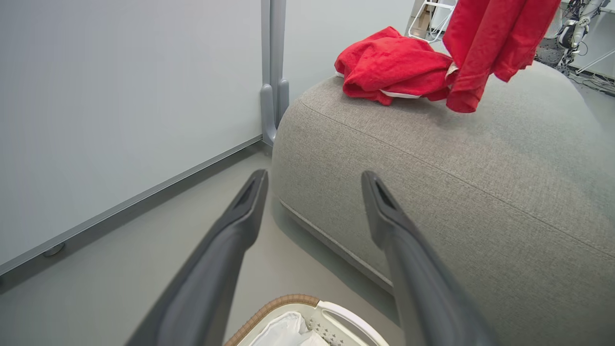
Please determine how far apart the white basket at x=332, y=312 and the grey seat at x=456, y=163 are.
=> About 247 millimeters
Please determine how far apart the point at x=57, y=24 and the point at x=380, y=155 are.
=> About 476 millimeters
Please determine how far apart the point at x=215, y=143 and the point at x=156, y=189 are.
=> About 177 millimeters
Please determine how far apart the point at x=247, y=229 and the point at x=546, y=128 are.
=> About 461 millimeters
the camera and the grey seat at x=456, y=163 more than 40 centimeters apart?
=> No
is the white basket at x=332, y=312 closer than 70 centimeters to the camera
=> Yes
